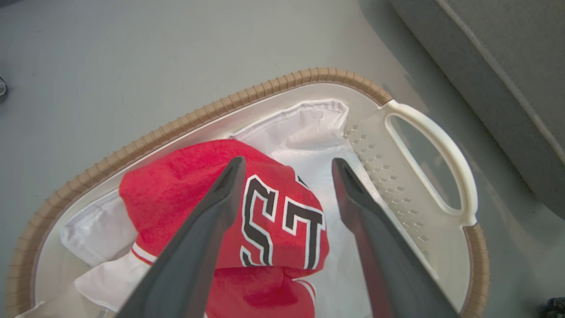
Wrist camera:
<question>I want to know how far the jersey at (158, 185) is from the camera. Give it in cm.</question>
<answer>14</answer>
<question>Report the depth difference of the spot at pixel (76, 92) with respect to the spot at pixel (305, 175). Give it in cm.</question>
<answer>5</answer>
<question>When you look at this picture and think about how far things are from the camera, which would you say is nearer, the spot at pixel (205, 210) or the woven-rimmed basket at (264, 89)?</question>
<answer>spot at pixel (205, 210)</answer>
